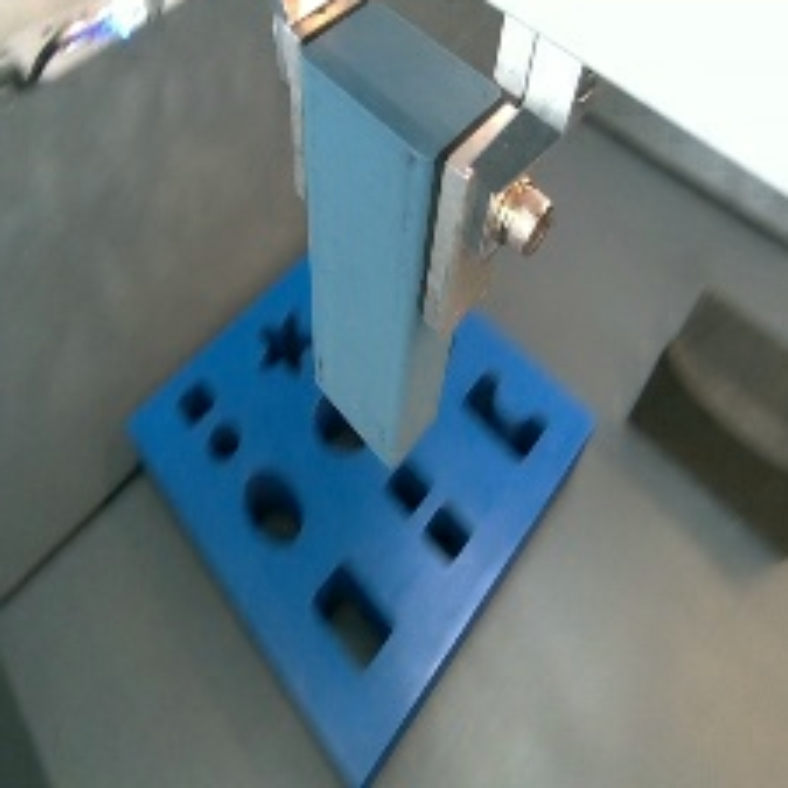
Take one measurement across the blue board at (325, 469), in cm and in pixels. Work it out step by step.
Real size ≈ 23.0 cm
Edge pixels: (197, 355), (479, 607)
Apparent size = sqrt((479 - 197)^2 + (607 - 355)^2) = 378 px
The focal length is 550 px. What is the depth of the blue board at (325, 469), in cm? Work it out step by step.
Depth = focal length * real size / apparent size = 550 * 23.0 / 378 = 33.5 cm
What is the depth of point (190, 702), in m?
0.34
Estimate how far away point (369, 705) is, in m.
0.29
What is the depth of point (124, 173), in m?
0.40
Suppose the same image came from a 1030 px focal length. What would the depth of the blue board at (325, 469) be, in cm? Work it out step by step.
Depth = focal length * real size / apparent size = 1030 * 23.0 / 378 = 62.7 cm
